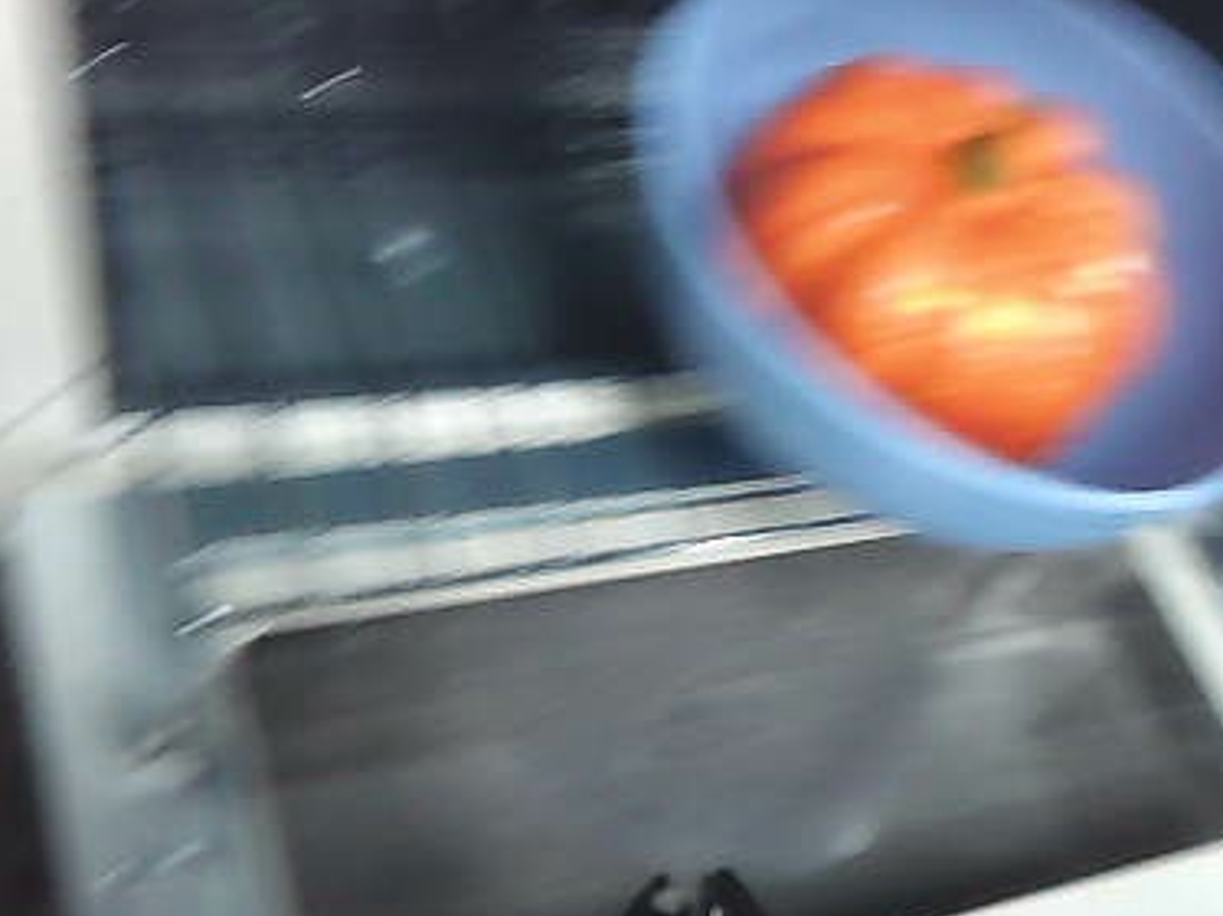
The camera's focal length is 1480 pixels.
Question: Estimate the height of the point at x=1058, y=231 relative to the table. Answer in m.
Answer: 0.136

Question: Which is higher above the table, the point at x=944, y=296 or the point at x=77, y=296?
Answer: point at x=944, y=296

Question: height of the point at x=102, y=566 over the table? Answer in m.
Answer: 0.035

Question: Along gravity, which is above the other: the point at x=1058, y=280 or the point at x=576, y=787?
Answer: point at x=1058, y=280

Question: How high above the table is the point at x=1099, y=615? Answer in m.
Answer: 0.000

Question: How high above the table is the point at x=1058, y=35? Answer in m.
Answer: 0.134

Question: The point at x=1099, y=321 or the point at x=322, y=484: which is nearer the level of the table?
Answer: point at x=322, y=484

